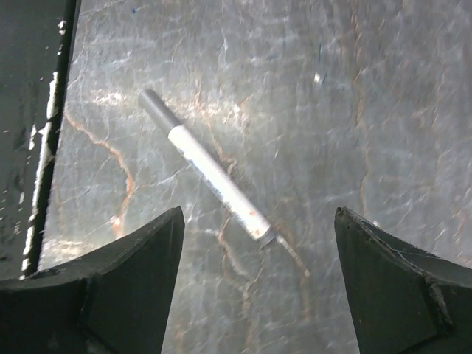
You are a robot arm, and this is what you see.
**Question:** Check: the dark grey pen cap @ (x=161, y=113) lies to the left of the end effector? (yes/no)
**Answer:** Yes

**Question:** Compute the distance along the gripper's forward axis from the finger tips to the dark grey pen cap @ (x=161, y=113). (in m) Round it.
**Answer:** The dark grey pen cap @ (x=161, y=113): 0.08 m.

